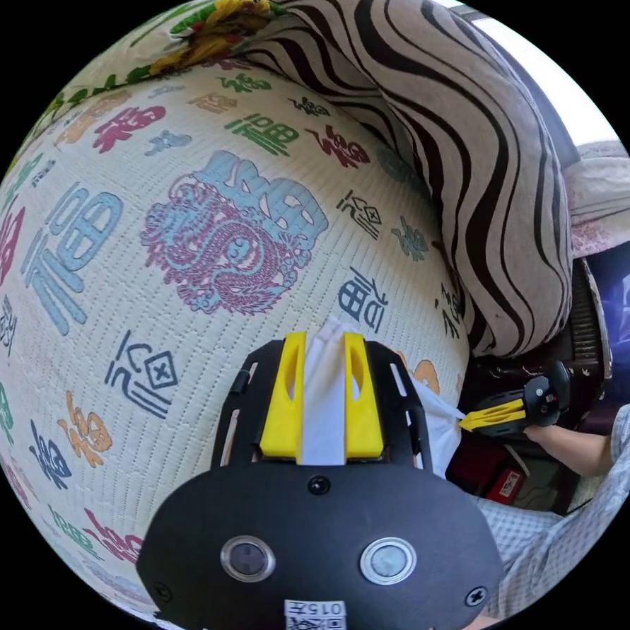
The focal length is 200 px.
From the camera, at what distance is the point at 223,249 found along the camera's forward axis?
0.523 feet

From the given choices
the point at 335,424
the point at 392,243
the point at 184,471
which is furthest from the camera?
the point at 392,243

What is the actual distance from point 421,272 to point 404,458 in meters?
0.286

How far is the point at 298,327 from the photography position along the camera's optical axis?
18.0 centimetres

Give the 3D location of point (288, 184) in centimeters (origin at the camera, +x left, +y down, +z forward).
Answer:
(3.2, -14.9, 20.1)

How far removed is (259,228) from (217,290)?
0.071 metres

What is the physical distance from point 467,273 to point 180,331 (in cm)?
38.1

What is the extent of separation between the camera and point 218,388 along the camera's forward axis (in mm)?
141

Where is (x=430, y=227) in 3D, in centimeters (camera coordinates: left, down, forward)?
(-21.7, -17.1, 32.1)

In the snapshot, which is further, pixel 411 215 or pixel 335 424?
pixel 411 215

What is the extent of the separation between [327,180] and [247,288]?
0.182 m

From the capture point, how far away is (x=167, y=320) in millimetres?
131

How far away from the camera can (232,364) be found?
150 millimetres

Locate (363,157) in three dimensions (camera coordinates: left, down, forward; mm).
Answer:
(-80, -277, 281)

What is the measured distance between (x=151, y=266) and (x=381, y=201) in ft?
1.000

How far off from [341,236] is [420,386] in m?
0.213

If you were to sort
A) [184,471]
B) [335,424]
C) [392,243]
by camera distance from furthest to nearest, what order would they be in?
[392,243] → [335,424] → [184,471]

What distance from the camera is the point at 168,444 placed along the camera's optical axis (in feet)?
0.371

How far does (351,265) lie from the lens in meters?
0.219

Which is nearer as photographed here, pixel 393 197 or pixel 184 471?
pixel 184 471

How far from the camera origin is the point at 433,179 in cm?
22.6

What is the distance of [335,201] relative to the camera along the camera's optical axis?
0.749 feet

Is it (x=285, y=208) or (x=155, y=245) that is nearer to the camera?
(x=155, y=245)
